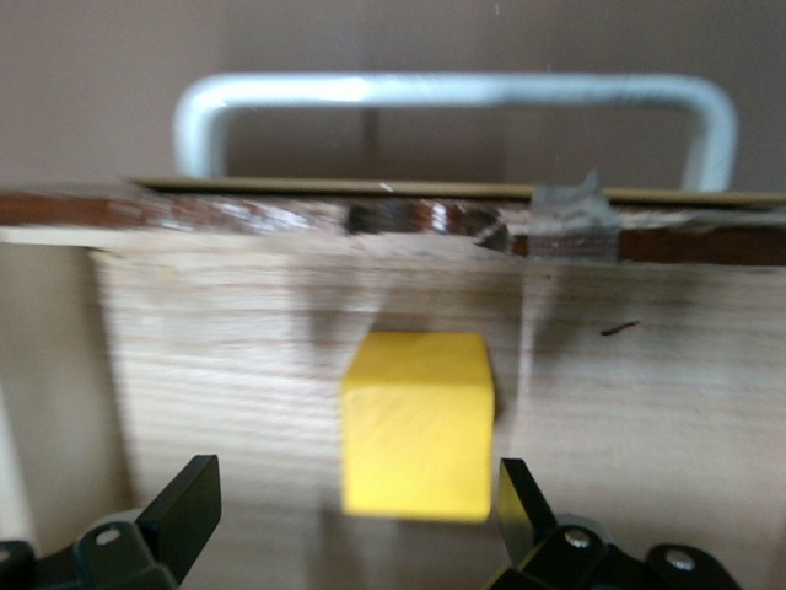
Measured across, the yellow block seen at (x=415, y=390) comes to 1.9 in.
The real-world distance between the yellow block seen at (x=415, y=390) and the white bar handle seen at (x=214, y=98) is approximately 4.4 in.
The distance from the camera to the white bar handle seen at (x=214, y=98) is 5.9 in.
